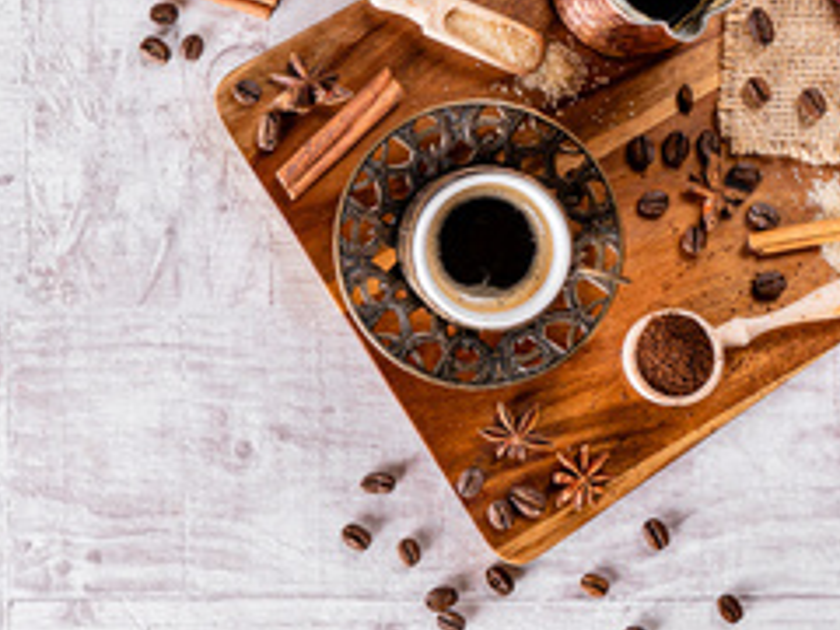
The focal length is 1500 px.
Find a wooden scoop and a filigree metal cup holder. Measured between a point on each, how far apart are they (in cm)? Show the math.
Wooden scoop: at (757, 327), depth ~ 60.1 cm
Filigree metal cup holder: at (439, 159), depth ~ 58.4 cm
Difference across the image ~ 14.6 cm
Depth difference = 60.1 - 58.4 = 1.7 cm
Straight-line distance = sqrt(difference across the image**2 + depth difference**2) = sqrt(14.6**2 + 1.7**2) = 14.7 cm
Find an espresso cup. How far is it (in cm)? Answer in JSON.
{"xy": [484, 246], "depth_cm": 58.2}
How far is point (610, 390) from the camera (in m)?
0.609
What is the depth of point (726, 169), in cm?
61.0
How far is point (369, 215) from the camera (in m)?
0.584
